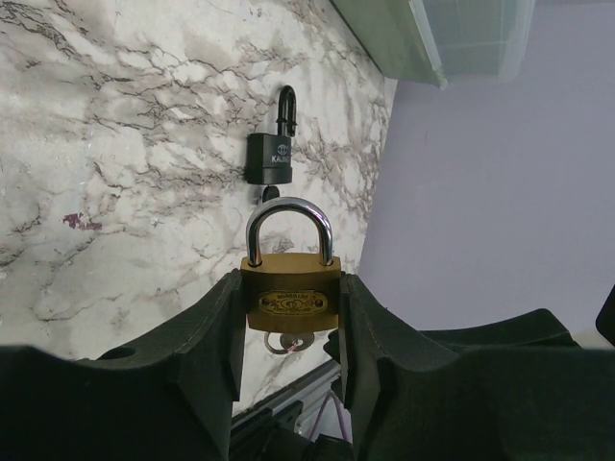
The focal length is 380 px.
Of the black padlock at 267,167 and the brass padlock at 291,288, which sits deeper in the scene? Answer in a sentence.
The black padlock lies farther out.
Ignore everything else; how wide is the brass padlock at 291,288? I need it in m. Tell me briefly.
Something like 0.036m.
